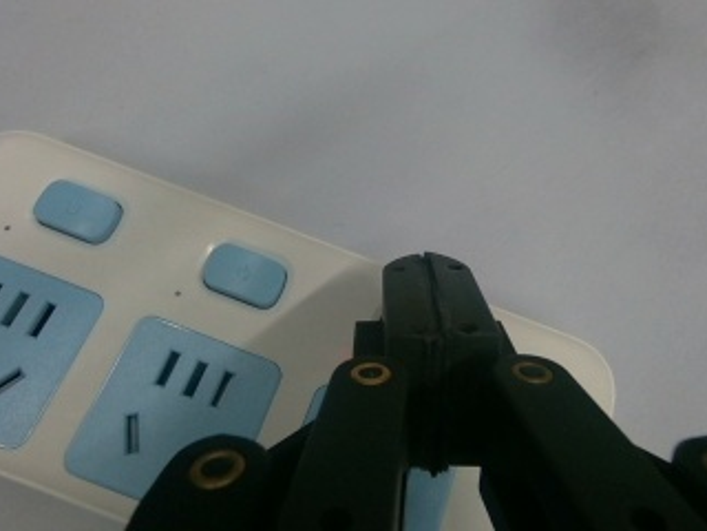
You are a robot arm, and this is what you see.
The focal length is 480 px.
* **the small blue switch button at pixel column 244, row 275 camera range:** 11.2 cm.
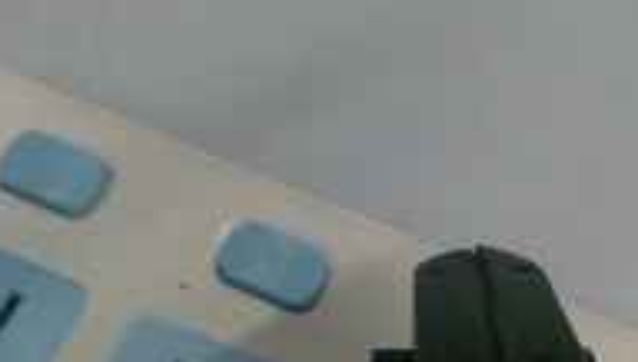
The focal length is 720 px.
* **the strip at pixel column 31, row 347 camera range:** 11.8 cm.
